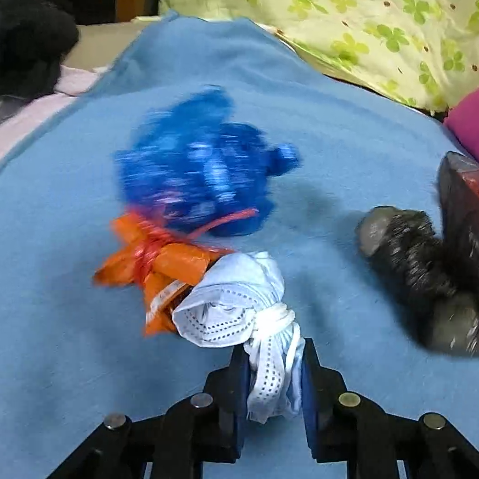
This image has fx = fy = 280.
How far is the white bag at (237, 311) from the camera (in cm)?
10.9
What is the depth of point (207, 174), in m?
0.132
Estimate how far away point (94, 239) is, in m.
0.154
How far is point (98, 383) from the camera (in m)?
0.112
